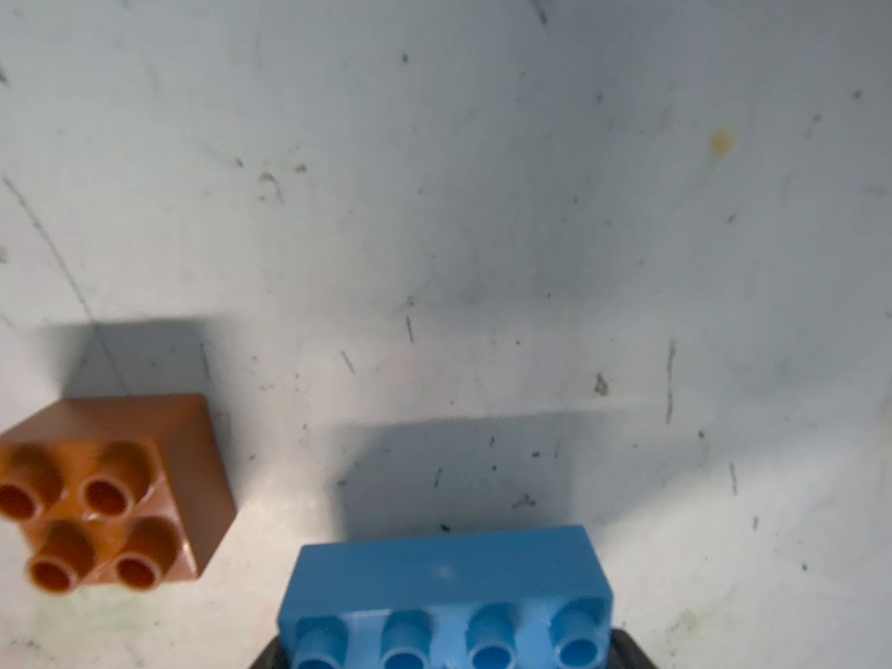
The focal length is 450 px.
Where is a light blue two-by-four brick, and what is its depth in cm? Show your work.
Pixel: (448, 628)
Opposite edges: (286, 648), (610, 624)
Size in the image = √((610 − 286)² + (648 − 624)²) = 325 px
Physical size ≈ 6.1 cm
Depth = focal length × physical size ÷ size in the image = 450 × 6.1 ÷ 325 = 8.4 cm
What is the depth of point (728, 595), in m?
0.122
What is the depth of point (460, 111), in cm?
7.8
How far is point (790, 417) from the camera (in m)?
0.102
